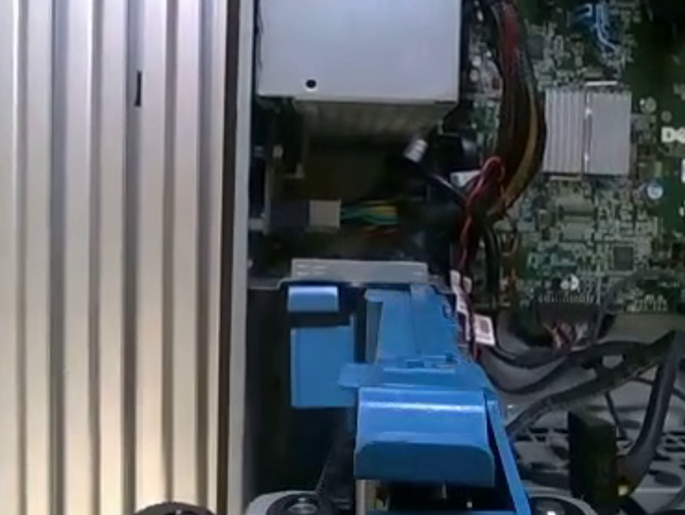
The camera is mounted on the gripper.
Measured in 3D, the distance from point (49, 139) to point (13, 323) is 10cm.
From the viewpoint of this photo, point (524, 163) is 31cm away.
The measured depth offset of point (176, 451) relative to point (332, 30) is 17cm.
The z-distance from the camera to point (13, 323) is 39cm.
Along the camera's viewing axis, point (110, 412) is 39cm out.
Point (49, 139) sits 38cm from the camera.
